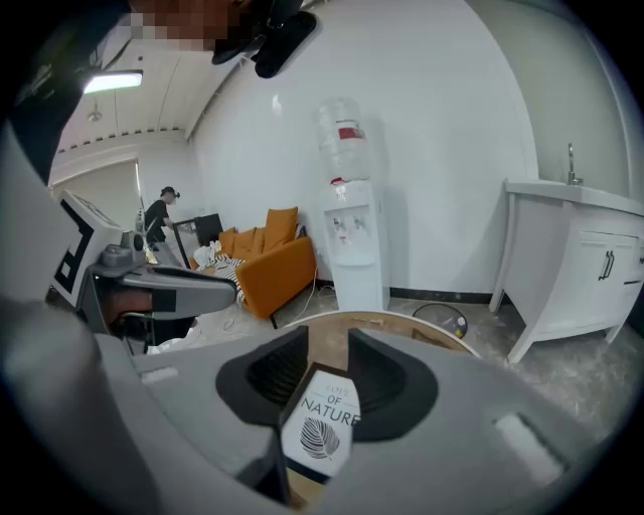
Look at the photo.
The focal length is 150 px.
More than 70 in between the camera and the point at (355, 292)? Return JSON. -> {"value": false}
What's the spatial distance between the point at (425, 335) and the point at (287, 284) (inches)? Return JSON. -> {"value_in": 38.0}
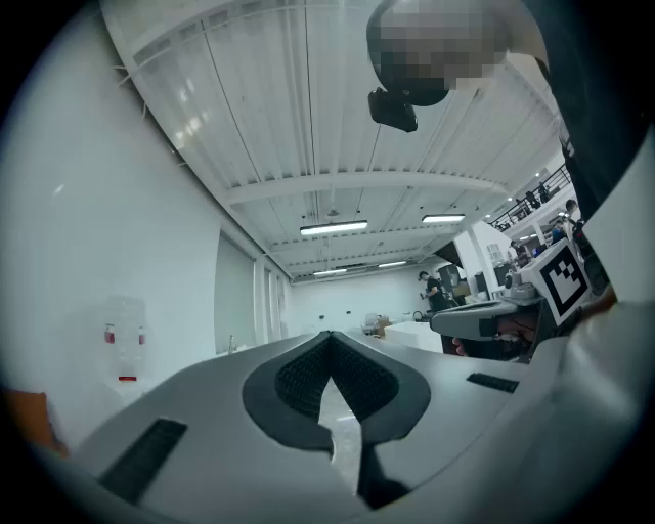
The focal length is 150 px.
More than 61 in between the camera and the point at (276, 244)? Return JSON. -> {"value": true}
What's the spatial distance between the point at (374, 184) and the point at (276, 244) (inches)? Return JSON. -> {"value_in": 106.7}
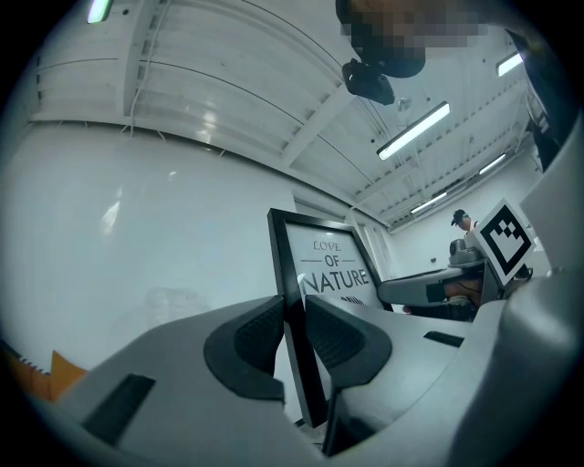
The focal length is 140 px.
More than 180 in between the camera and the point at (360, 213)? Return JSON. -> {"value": false}
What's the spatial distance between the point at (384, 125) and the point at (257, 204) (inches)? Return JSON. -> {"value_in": 80.5}
